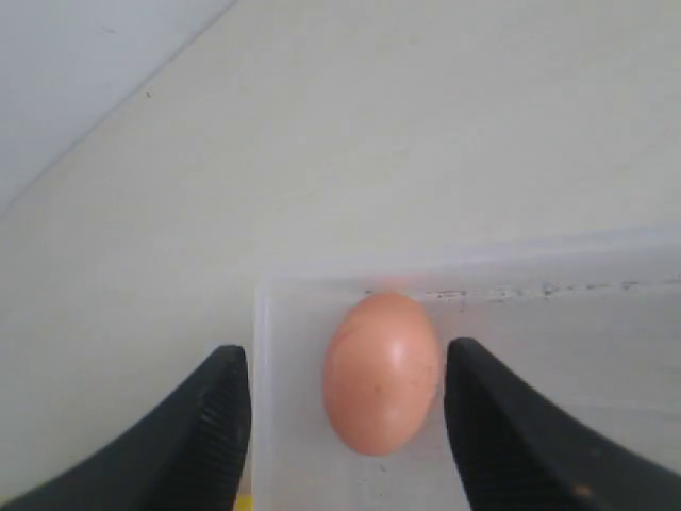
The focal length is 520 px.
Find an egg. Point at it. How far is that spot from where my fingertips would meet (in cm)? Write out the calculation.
Where the fingertips would meet: pixel (345, 381), depth ≈ 12.0 cm
Egg: pixel (382, 373), depth ≈ 17.3 cm
Ahead = object depth − fingertip depth = 17.3 − 12.0 = 5.3 cm
Right of the fingertips ≈ 1.3 cm
Down from the fingertips ≈ 1.2 cm
Total distance = √(ahead² + right² + down²) = √(5.3² + 1.3² + 1.2²) = 5.6 cm
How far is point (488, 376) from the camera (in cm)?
9.7
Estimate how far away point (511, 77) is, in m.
0.215
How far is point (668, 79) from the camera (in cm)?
18.2
